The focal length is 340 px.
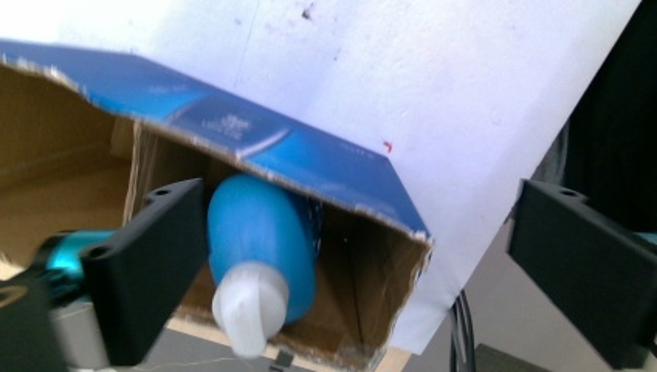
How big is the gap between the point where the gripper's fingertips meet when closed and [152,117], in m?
0.106

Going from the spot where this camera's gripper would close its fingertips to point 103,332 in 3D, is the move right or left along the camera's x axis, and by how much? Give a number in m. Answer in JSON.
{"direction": "left", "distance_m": 0.053}

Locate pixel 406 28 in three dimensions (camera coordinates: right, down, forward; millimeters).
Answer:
(67, -135, 286)

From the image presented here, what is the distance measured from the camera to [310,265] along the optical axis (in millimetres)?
175

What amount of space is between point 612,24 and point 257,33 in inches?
11.93

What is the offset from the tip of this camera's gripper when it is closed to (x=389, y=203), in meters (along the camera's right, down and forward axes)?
(0.024, 0.002, 0.072)

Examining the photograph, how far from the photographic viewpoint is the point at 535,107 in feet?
1.008

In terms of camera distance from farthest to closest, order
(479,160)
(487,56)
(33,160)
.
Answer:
(479,160) > (487,56) > (33,160)

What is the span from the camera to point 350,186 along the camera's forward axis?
0.184 m

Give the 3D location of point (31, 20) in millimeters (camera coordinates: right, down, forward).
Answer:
(-252, -140, 284)

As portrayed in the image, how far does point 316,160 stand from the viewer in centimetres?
20.6

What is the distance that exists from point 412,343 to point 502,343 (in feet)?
3.441

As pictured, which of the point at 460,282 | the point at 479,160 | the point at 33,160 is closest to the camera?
the point at 33,160

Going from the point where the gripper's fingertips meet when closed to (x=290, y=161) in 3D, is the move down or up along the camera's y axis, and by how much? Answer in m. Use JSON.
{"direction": "up", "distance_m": 0.020}

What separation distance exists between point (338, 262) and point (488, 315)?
3.600 feet

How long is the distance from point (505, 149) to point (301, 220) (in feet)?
0.787

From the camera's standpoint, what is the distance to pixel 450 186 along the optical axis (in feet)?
1.090

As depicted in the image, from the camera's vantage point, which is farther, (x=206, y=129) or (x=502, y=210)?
(x=502, y=210)

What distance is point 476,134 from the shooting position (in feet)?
1.035

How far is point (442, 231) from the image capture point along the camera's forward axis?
0.348 m

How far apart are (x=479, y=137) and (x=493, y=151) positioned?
20 millimetres

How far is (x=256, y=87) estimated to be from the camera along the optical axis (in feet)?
0.993

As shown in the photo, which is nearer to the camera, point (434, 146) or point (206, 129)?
point (206, 129)

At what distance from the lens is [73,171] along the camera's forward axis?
0.864ft

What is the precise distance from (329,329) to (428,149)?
0.620ft

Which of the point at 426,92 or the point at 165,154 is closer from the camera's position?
the point at 165,154

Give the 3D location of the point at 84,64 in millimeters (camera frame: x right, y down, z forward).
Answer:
(-140, -70, 191)
